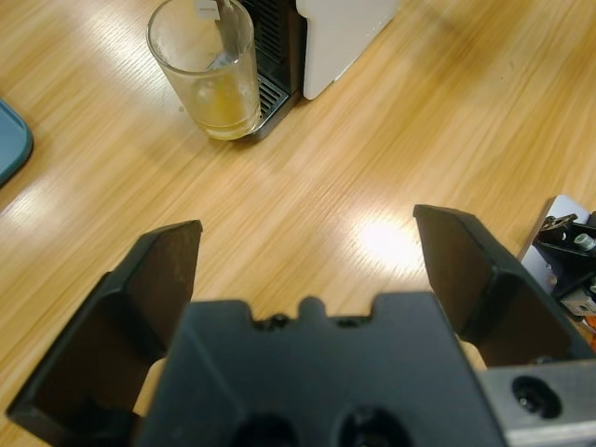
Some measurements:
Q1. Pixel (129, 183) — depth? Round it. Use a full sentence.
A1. The distance between the camera and pixel (129, 183) comes out to 0.27 meters.

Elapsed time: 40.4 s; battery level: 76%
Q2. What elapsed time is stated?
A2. 40.4 s

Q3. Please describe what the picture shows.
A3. The picture shows a view past a dark two-jawed gripper towards a wood-grain surface, with a clear glass standing beside a partly visible appliance at the top.

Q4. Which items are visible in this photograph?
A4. A glass containing a utensil, a black and light grey appliance with a slatted base, part of a blue-grey object, a partly visible mechanical device, and the dark gripper are visible.

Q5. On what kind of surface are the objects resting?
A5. A light wood-grain tabletop.

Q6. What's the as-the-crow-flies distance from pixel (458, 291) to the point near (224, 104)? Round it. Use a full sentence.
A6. Pixel (458, 291) and the point near (224, 104) are 0.21 meters apart.

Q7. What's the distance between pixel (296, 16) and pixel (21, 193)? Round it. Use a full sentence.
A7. The distance of pixel (296, 16) from pixel (21, 193) is about 0.30 meters.

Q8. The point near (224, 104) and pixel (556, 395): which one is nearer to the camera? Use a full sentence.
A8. Looking at the point near (224, 104) and pixel (556, 395), the camera sits closer to pixel (556, 395).

